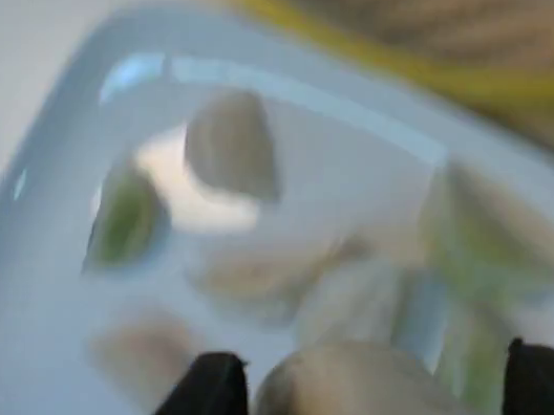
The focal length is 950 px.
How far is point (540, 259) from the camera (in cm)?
30.7
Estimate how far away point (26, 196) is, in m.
0.36
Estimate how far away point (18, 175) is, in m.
0.36
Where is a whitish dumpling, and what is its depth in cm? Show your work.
Location: (227, 144)
Edge pixels: (222, 95), (234, 192)
Span in the image = √((234 - 222)² + (192 - 95)²) = 98 px
Real span ≈ 3.5 cm
Distance = focal length × real span / span in the image = 950 × 3.5 / 98 = 33.9 cm
